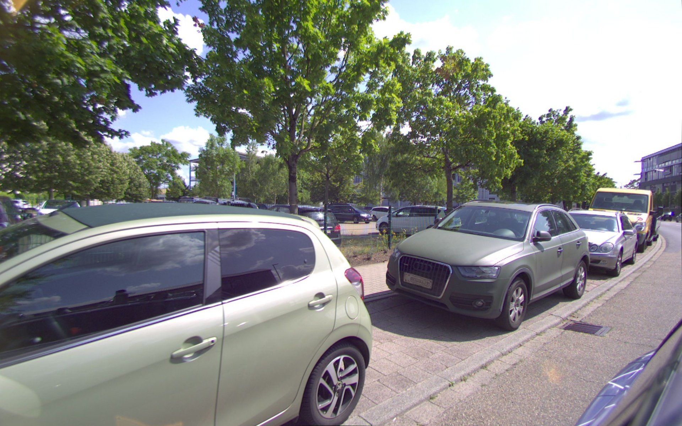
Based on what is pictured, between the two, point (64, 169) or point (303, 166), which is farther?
point (64, 169)

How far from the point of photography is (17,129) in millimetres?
7842

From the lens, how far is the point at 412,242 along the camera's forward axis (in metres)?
5.07

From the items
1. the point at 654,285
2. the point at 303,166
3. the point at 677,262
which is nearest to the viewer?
the point at 654,285

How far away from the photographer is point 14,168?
768 inches

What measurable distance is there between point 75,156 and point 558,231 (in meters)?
23.0

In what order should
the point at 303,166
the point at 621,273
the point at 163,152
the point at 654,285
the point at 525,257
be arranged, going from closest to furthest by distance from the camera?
the point at 525,257 < the point at 654,285 < the point at 621,273 < the point at 303,166 < the point at 163,152

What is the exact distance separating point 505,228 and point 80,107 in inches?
329

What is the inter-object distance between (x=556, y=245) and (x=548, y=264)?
0.42 metres

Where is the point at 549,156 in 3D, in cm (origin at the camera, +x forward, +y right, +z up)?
(2081, 1257, 298)

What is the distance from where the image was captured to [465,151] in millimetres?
13205

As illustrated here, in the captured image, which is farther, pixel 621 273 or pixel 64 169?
pixel 64 169

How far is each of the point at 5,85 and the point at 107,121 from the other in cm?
326

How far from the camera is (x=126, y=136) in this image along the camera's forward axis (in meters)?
8.47

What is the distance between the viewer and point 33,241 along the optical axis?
5.03 ft

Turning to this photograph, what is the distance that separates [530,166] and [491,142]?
9.10 m

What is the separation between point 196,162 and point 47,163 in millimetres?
7613

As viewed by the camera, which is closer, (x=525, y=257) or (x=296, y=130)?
(x=525, y=257)

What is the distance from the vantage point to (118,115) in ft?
30.4

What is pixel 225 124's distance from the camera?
26.5ft

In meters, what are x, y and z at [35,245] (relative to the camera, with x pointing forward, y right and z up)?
(1.47, -1.25, -0.15)

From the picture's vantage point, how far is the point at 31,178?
18.3 m

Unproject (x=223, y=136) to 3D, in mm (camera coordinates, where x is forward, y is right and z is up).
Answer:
(8258, -2633, 1627)
